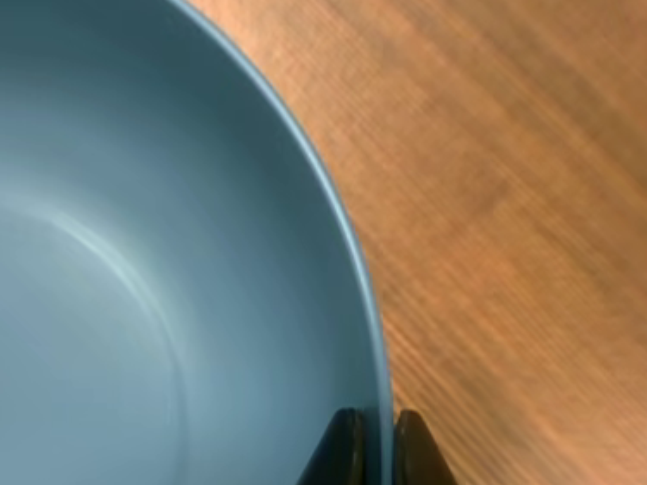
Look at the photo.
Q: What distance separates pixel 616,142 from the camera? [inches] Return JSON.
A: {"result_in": 6.6}
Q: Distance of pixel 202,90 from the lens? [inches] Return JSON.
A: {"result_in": 4.3}
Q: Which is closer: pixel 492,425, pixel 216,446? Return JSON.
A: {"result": "pixel 216,446"}
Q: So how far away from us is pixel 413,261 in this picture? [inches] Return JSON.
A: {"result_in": 6.0}
